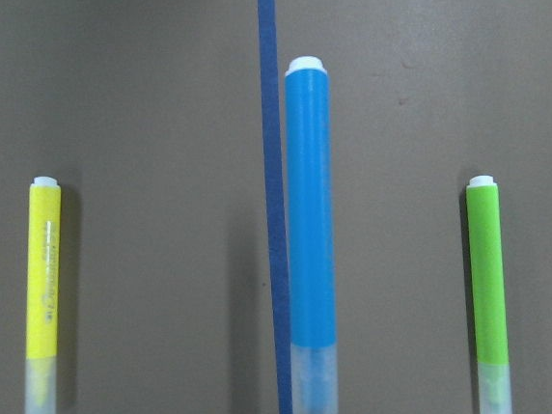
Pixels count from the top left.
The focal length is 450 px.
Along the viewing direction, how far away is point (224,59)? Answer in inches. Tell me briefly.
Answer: 10.2 inches from the camera.
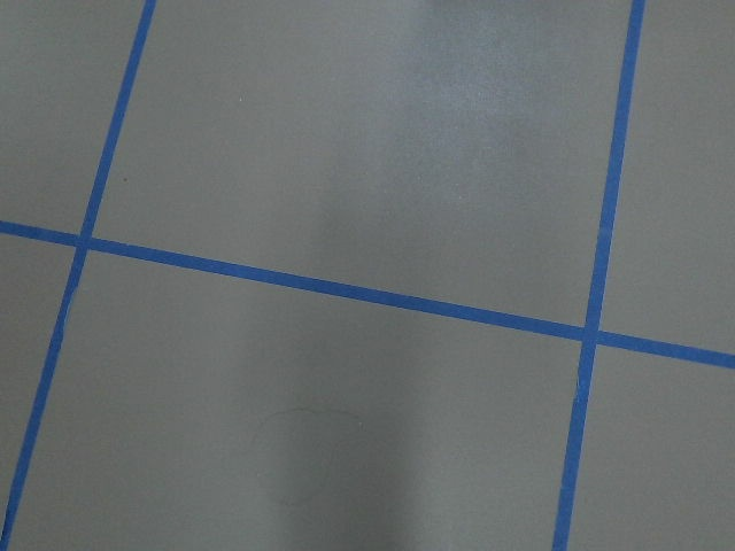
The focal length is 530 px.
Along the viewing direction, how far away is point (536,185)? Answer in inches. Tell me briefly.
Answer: 16.1 inches from the camera.
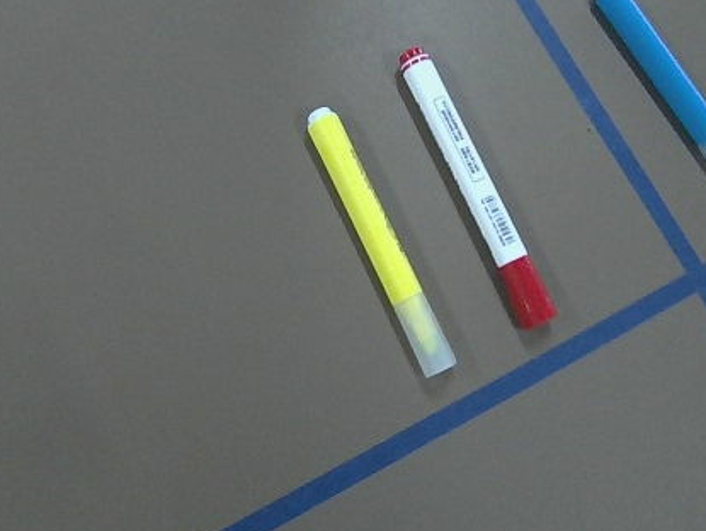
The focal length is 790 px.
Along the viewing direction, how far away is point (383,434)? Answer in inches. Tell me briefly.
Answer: 13.2 inches from the camera.
